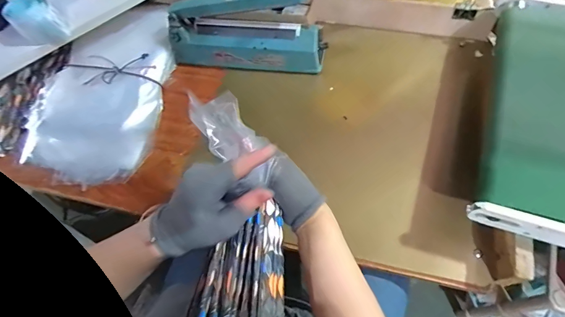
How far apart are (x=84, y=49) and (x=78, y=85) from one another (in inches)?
3.67

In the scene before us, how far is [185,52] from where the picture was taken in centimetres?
73.1

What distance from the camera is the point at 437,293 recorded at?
951mm

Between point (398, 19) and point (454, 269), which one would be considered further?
point (398, 19)

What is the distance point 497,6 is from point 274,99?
23.87 inches

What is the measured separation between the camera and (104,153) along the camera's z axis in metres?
0.66

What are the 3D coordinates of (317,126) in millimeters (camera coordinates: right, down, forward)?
(115, -102, 1129)

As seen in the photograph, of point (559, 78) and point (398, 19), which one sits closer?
point (559, 78)

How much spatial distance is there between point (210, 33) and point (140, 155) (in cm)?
26.8

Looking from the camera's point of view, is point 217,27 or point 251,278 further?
point 217,27

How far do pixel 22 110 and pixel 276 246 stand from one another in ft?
1.86

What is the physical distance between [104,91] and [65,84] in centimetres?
7.3

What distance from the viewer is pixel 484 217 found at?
1.505 feet

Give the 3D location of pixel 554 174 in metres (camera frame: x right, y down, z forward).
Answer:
(0.398, 0.024, 0.484)

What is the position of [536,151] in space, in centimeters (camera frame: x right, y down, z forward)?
(37.5, -1.1, 49.0)

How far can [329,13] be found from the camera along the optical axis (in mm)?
723

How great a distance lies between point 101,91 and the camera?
0.68 m

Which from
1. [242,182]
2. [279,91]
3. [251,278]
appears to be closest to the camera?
[242,182]

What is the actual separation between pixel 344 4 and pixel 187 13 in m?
0.31

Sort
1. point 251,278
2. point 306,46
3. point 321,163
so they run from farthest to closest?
point 321,163 > point 306,46 > point 251,278

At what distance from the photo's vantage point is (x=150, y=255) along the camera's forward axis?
1.216 feet

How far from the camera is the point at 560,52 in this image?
47.9 centimetres

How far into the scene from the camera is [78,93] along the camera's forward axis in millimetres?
682
